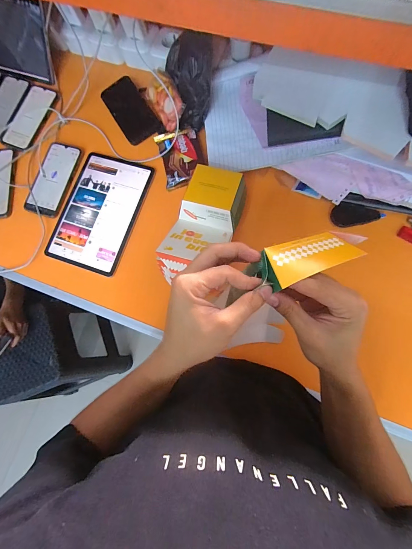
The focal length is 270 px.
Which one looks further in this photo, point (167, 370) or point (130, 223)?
point (130, 223)

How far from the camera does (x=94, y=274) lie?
0.565 m

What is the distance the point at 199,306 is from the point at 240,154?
413mm

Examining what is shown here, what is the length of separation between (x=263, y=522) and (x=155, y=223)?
21.19 inches

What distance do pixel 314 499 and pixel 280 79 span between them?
0.578 m

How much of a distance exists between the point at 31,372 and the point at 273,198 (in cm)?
92.3

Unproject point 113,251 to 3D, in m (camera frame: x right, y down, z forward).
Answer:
(-0.189, -0.047, 0.562)

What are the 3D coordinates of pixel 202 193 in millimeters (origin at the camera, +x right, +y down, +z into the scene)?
(-6, -145, 492)

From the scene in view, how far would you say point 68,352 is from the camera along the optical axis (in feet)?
3.007

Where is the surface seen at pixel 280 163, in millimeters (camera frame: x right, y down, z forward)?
(143, -214, 528)

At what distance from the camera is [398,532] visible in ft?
0.642

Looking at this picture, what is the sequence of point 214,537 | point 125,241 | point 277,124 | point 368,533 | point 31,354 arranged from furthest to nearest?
1. point 31,354
2. point 125,241
3. point 277,124
4. point 368,533
5. point 214,537

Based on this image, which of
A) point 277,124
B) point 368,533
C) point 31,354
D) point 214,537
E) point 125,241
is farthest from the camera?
point 31,354

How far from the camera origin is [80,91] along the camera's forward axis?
24.57 inches

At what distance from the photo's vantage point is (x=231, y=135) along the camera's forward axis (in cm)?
55.7

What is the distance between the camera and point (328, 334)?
260 millimetres

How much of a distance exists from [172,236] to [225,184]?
135mm

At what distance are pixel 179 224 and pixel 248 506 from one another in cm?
42.4

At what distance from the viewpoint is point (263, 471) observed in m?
0.209

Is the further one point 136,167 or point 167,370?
point 136,167

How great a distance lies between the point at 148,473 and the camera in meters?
0.201

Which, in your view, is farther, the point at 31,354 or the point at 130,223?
the point at 31,354

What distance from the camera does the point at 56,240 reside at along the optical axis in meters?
0.577
